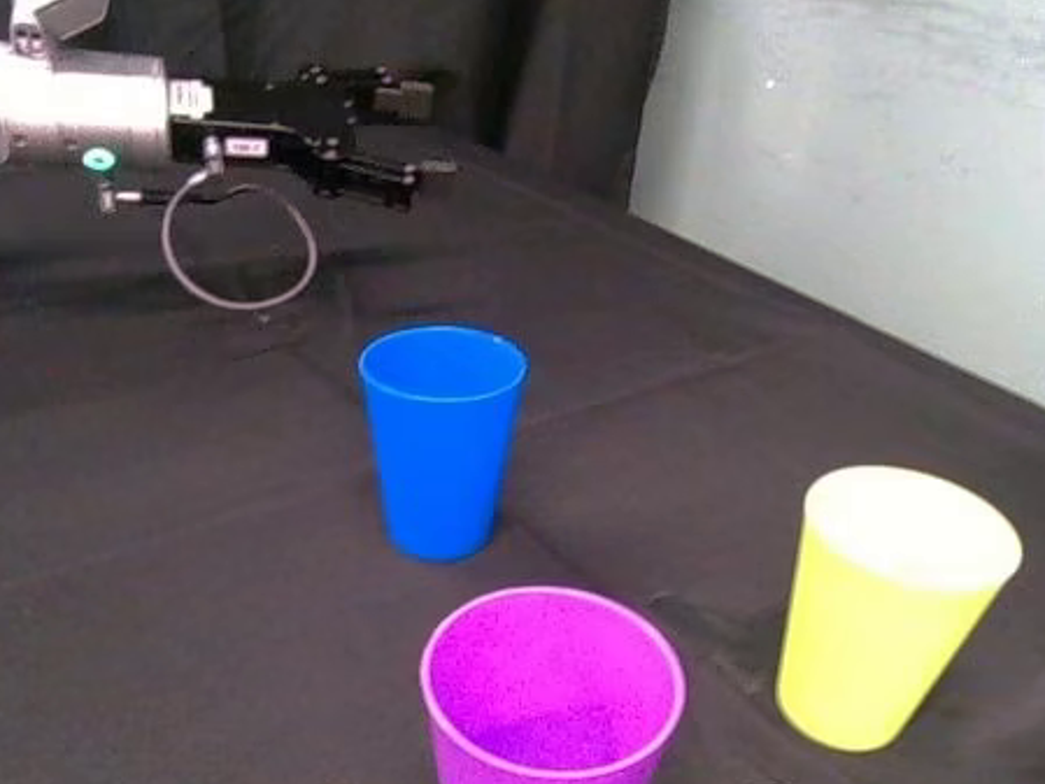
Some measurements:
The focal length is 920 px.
required jaw opening for the lime yellow-green tapered plastic cup @ (873, 638) ... 56 millimeters
the lime yellow-green tapered plastic cup @ (873, 638) depth from viewpoint ... 277 millimeters
the lime yellow-green tapered plastic cup @ (873, 638) size along longest axis ... 96 millimeters
